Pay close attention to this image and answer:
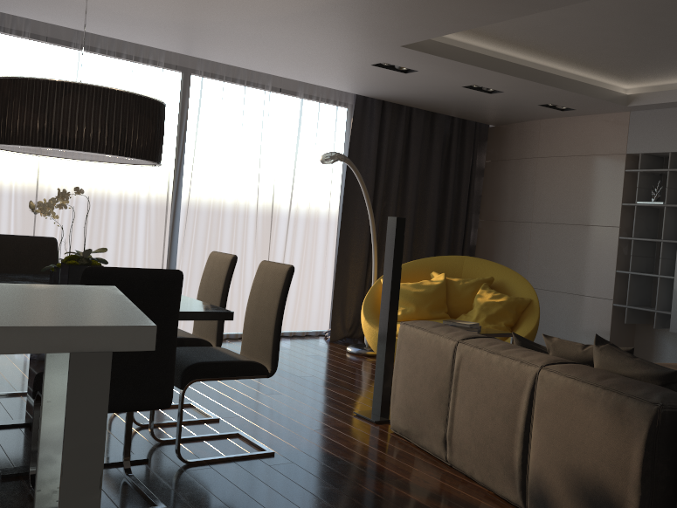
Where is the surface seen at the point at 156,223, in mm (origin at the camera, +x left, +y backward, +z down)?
(1603, -7034, -269)

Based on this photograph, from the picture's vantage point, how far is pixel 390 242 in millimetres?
4808

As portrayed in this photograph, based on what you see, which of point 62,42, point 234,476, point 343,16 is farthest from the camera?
point 62,42

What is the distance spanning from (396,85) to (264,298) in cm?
352

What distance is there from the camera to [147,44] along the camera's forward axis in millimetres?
6299

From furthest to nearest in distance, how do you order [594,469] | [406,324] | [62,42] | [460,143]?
[460,143]
[62,42]
[406,324]
[594,469]

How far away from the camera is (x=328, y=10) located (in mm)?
4749

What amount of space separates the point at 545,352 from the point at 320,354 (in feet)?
11.5

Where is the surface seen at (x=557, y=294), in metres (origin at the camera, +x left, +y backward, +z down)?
(-2.24, -7.69, 0.42)

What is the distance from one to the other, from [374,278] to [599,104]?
2.65 metres

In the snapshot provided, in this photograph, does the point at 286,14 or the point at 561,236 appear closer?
the point at 286,14

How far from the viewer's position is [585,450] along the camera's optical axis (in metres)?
2.87

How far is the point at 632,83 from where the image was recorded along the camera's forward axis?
6.67 m

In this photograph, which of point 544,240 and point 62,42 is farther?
point 544,240

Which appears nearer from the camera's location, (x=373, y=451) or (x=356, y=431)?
(x=373, y=451)

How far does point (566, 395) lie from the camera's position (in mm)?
3022

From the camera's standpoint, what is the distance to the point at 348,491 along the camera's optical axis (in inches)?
137

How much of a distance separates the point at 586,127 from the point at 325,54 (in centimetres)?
298

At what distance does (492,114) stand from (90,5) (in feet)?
14.1

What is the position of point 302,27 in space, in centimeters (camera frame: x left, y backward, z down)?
(24, -523, -153)

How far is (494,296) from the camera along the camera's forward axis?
21.0 feet

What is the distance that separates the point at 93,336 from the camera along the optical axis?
1.23m

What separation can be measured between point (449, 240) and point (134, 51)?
399 cm
